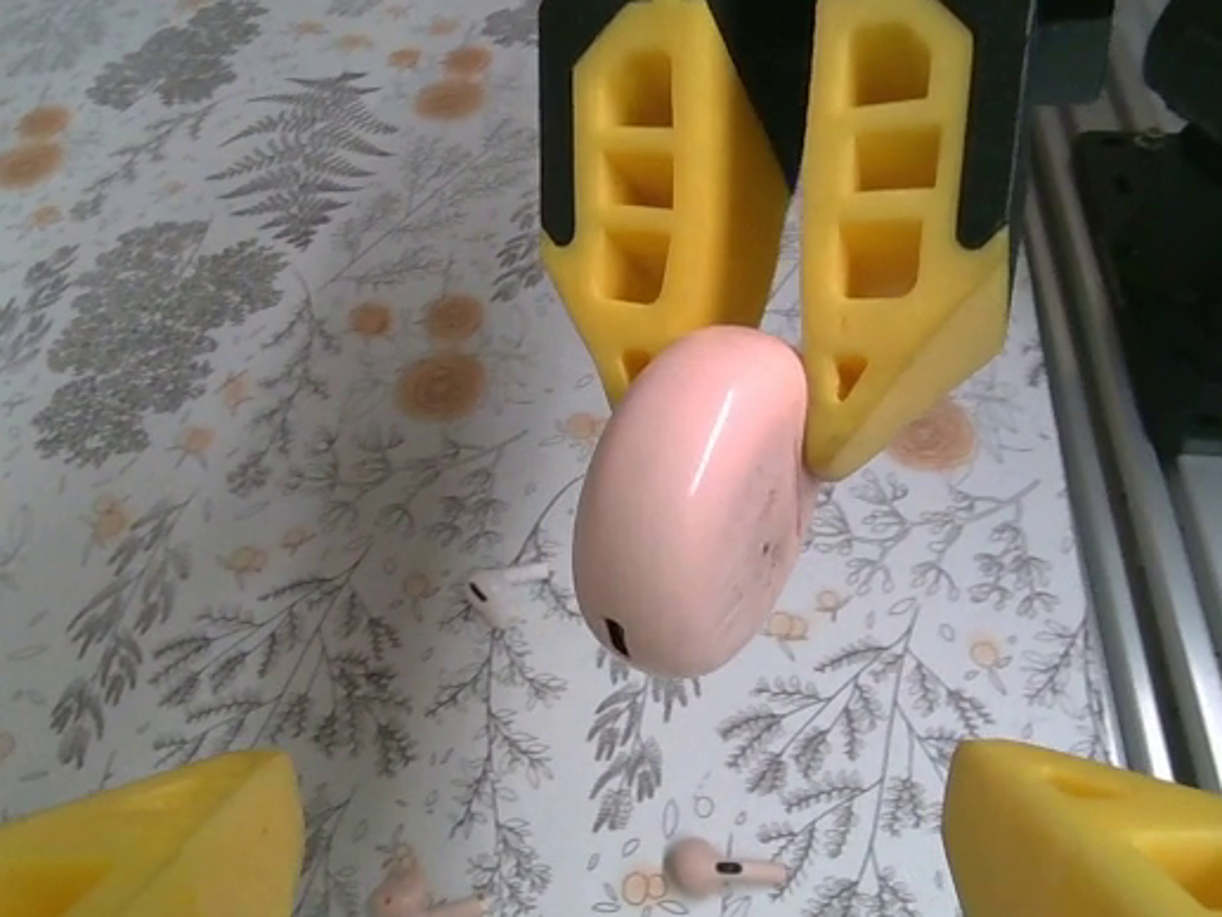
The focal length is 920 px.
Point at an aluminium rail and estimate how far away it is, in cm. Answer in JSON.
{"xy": [1164, 594], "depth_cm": 32.8}
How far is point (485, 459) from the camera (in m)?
0.373
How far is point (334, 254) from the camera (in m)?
0.453
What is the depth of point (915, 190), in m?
0.114
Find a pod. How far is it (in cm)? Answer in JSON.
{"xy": [696, 502], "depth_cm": 10.5}
